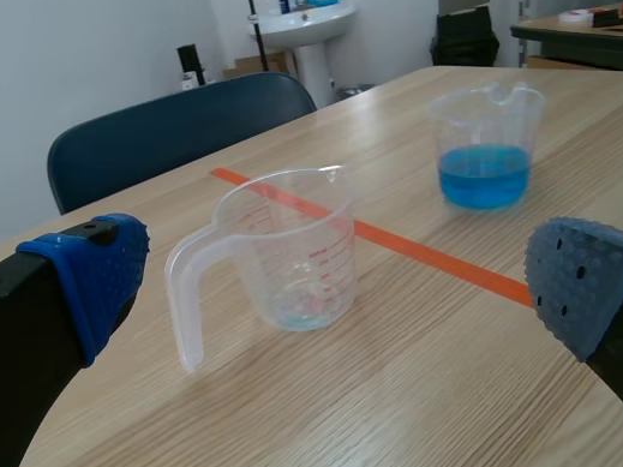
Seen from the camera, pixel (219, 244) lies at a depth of 11 inches.
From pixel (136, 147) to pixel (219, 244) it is 20 inches.
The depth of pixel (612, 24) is 37 inches.
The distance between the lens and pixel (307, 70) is 102 inches.
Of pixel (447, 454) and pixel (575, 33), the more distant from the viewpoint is pixel (575, 33).
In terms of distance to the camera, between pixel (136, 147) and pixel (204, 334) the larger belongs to pixel (136, 147).
